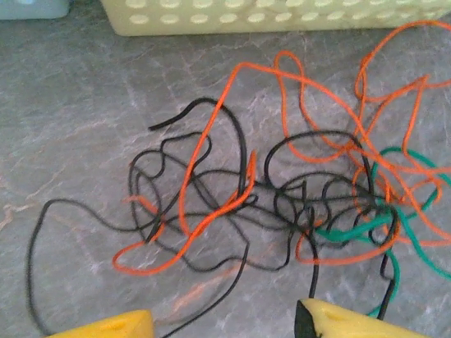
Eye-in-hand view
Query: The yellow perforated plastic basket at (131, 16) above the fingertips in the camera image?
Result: Yes.
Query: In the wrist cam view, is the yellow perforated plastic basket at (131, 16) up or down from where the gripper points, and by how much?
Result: That's 8.3 cm up, gripper frame.
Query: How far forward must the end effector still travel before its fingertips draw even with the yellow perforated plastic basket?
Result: It's 10.5 cm.
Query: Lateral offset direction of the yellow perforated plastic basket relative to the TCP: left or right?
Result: Should be left.
